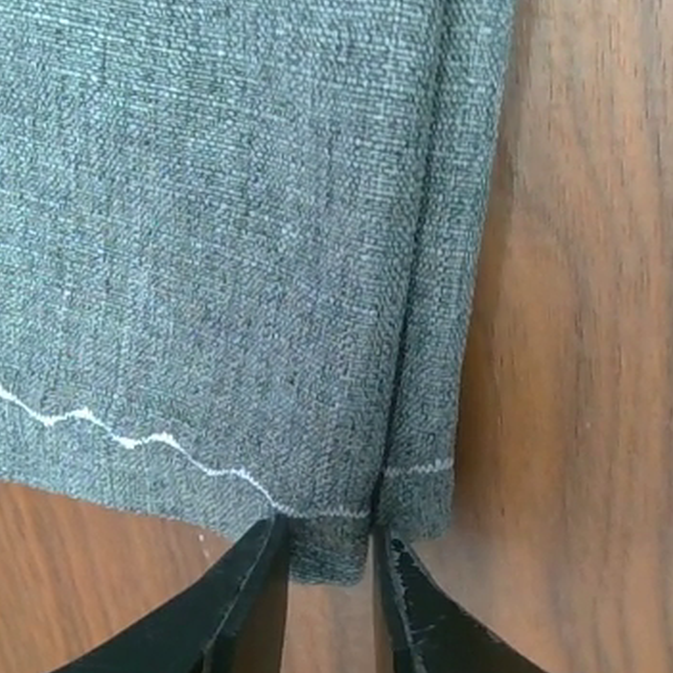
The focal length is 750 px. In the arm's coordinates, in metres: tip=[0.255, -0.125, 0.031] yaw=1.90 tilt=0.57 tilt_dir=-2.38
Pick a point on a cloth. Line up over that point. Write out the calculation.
Cloth: pixel (114, 229)
Where the gripper would land: (340, 523)
Offset right in the image ≈ -0.049 m
Offset up in the image ≈ 0.058 m
Image right, in the arm's axes = (cos(yaw), sin(yaw)) = (cos(1.90), sin(1.90)) = (-0.323, 0.946)
Image up, in the arm's axes = (-sin(yaw), cos(yaw)) = (-0.946, -0.323)
Move = offset right * image right + offset up * image up = -0.049 * (-0.323, 0.946) + 0.058 * (-0.946, -0.323) = (-0.039, -0.065) m
Target = tip + move = (0.255, -0.125) + (-0.039, -0.065) = (0.216, -0.190) m
Length of the move = sqrt((-0.039)^2 + (-0.065)^2) = 0.076 m
Lined up to begin with (within 0.02 m)? 0.076 >= 0.02, so no
